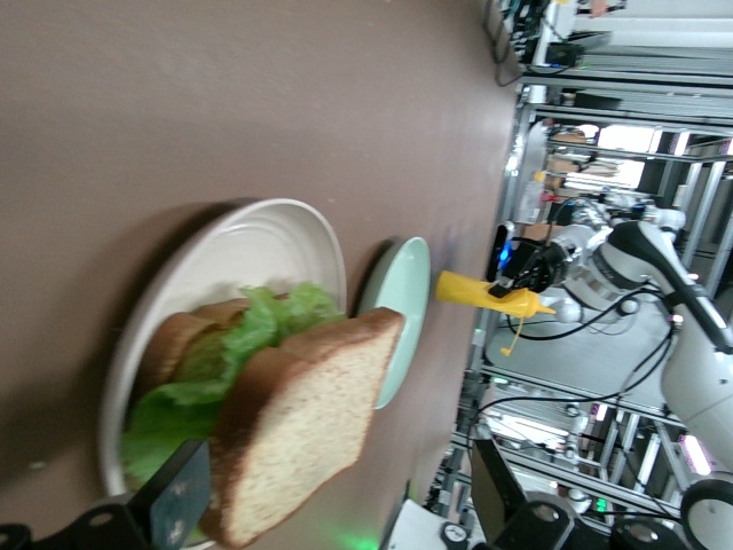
The tan bread slice near x=309, y=425, left or right of the fingertips, and how much, in centimetres? Answer in JSON. Use signs: + is right. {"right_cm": -2.0}
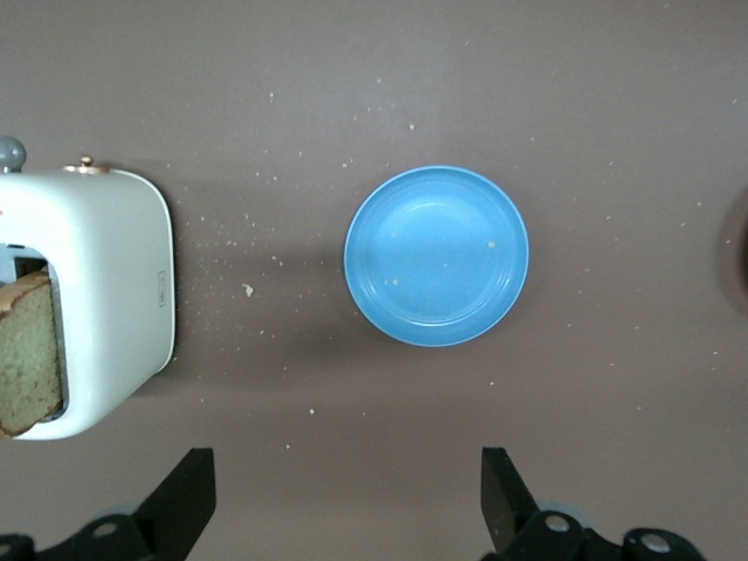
The tan bread slice near x=27, y=364, left or right of the fingertips, and how much, in centimetres? Answer in JSON. Count right as positive. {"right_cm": -25.0}
